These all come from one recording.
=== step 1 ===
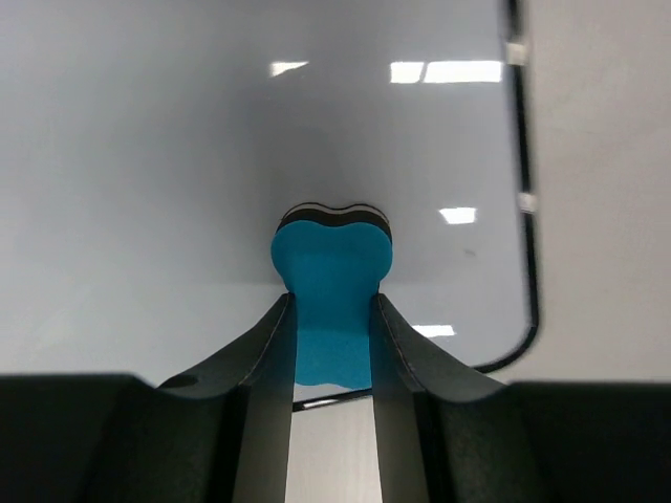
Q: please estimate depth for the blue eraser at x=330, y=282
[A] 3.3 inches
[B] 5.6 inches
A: [B] 5.6 inches
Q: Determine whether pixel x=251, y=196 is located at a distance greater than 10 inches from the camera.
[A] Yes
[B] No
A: [B] No
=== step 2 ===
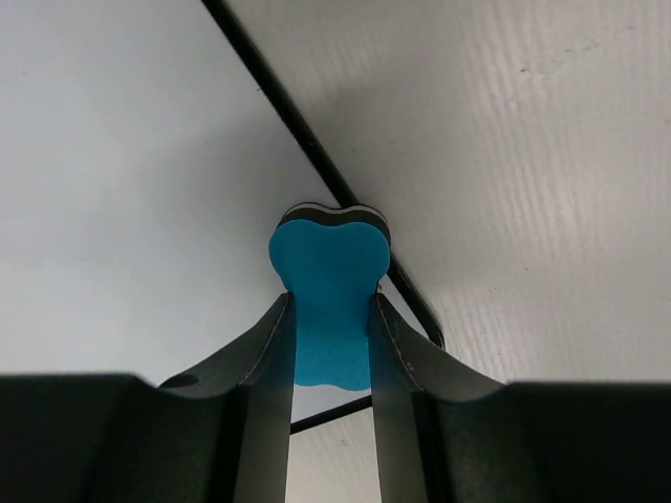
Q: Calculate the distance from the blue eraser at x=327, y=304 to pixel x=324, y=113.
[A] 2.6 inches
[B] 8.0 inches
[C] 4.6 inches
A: [A] 2.6 inches
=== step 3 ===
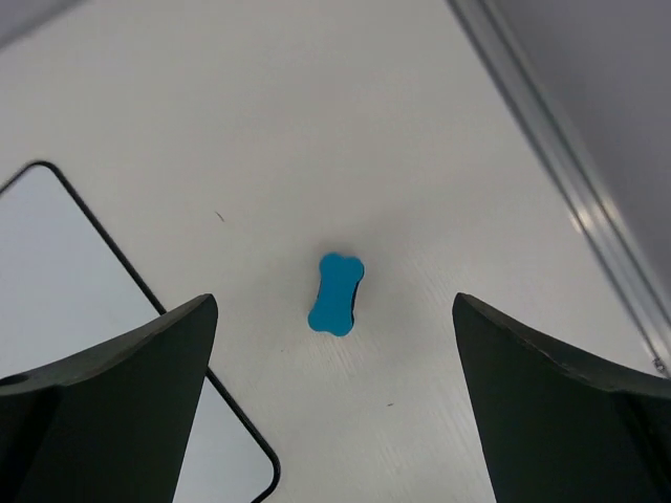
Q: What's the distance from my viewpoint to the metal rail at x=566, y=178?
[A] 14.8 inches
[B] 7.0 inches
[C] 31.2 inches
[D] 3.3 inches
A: [A] 14.8 inches
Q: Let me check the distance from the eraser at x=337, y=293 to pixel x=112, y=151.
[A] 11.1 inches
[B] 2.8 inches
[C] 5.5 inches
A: [A] 11.1 inches
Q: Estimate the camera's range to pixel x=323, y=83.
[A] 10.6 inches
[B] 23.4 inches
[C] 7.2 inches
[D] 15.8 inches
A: [D] 15.8 inches
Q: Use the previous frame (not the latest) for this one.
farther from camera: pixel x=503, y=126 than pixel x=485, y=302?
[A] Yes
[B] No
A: [B] No
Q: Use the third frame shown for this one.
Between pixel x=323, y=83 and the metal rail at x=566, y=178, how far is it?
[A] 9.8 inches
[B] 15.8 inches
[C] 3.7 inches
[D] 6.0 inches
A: [A] 9.8 inches
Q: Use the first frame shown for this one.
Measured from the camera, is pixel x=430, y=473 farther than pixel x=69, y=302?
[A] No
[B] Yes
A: [A] No
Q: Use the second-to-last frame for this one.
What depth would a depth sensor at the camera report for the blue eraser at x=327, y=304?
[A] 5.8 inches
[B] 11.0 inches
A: [A] 5.8 inches
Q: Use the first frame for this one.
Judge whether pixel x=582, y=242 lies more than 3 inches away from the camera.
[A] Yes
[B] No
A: [A] Yes
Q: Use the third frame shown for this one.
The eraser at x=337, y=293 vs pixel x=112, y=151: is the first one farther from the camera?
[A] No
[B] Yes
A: [A] No
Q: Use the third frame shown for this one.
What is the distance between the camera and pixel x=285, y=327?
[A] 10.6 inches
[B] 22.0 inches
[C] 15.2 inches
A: [C] 15.2 inches
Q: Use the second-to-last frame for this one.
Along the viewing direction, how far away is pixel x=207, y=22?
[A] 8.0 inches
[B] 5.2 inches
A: [B] 5.2 inches
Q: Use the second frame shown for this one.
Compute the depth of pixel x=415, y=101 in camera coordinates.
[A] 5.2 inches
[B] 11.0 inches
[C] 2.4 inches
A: [A] 5.2 inches
